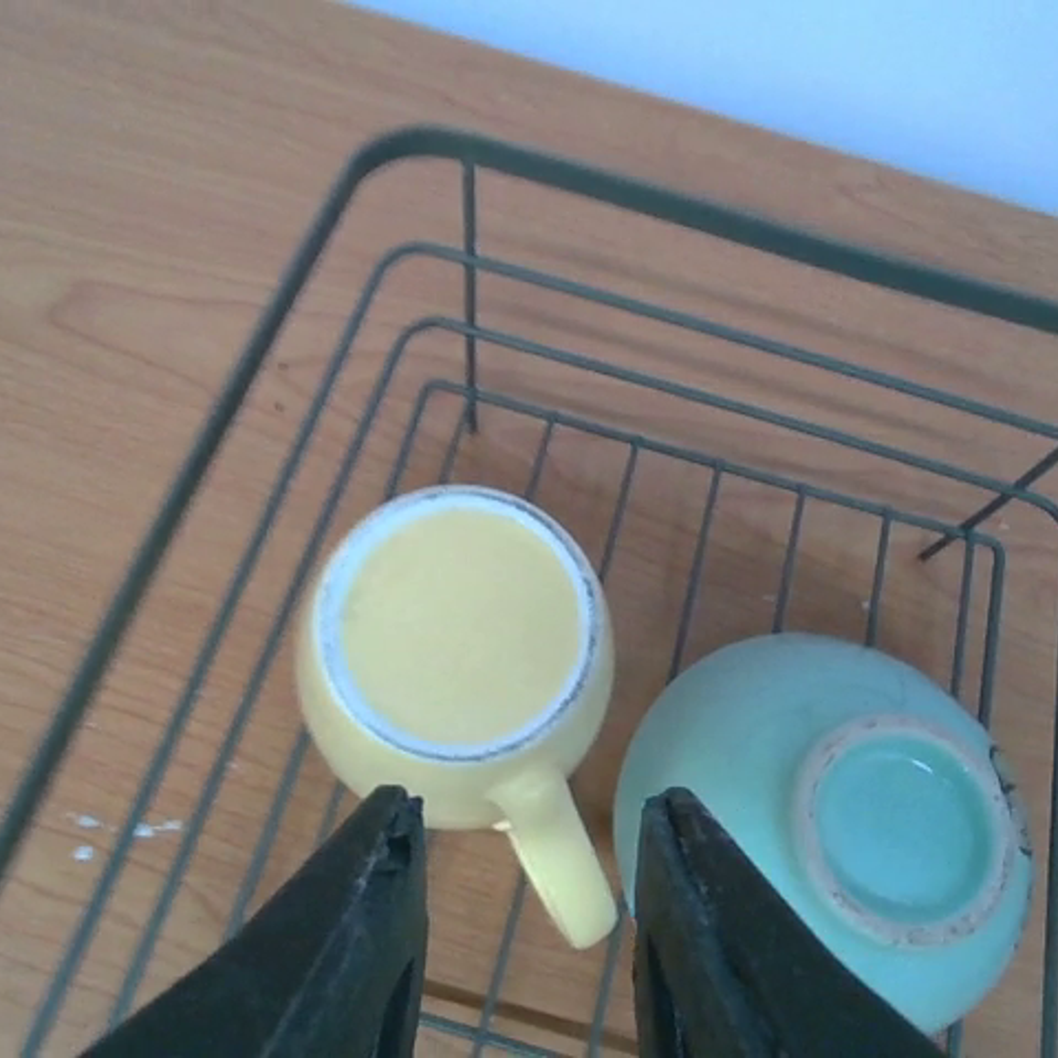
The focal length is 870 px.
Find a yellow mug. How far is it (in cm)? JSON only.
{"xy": [452, 638], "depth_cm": 16.8}
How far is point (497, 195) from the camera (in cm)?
37.0
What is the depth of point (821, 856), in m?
0.20
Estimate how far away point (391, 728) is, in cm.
16.2
